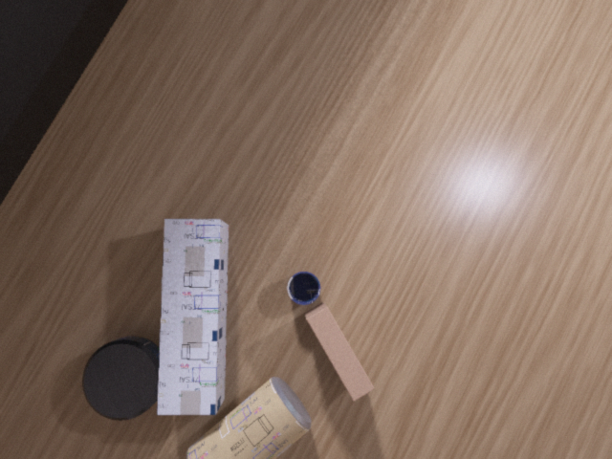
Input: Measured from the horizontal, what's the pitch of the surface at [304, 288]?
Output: 0°.
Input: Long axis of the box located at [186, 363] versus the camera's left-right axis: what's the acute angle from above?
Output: 90°.
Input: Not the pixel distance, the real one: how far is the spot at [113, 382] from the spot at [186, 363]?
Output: 9.0 centimetres.
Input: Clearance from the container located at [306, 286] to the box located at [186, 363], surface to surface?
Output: 7.1 centimetres.
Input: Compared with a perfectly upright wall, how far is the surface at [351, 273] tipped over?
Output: 90°.
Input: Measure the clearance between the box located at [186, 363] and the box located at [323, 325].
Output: 9.1 centimetres.
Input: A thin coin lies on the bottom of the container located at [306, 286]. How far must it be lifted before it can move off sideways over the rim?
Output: 3.2 centimetres.
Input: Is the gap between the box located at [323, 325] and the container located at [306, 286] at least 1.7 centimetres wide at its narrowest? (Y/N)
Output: N.
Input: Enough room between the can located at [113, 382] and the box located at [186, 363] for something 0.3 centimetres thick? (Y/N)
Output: Y.
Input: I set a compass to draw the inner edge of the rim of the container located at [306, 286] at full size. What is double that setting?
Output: 3.3 centimetres.
